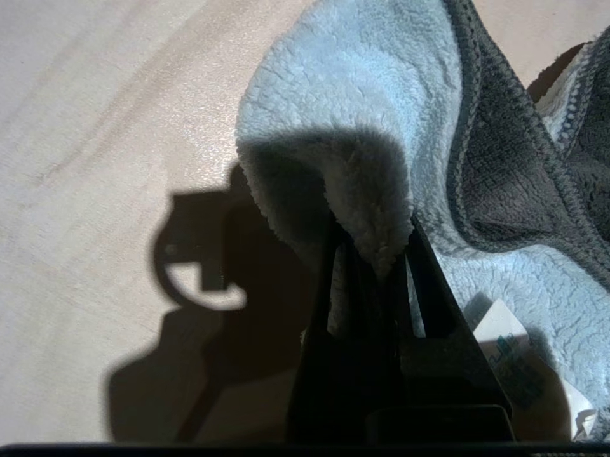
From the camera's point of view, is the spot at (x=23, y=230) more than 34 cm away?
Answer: No
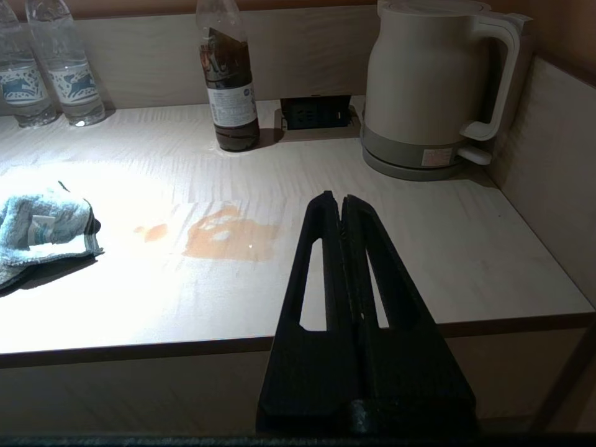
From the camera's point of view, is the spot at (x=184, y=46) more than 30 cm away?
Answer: Yes
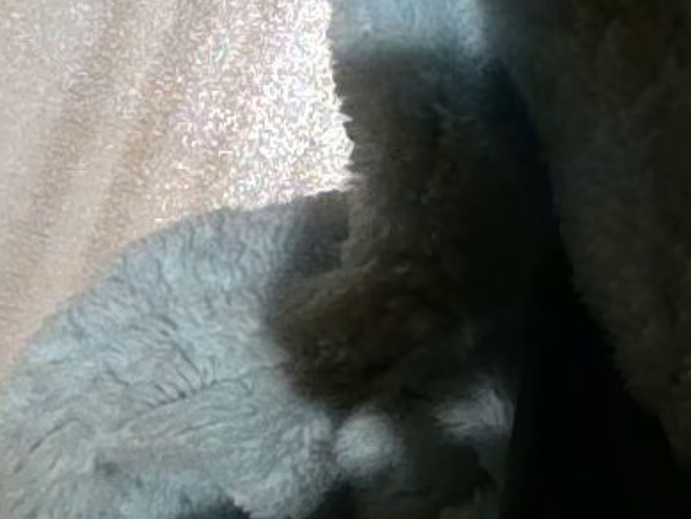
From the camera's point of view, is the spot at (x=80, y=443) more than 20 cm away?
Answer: No
